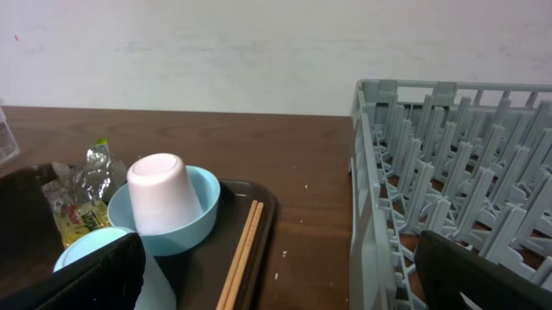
hand move to the small pale rounded cup seen at (158, 287) (cm; use signs: + is right and down and forward): [-9.4, 12.2, 8.8]
required lateral move for the white cup seen at (164, 196): left
fingertip plane to the white cup seen at (164, 196) (cm): 16.0
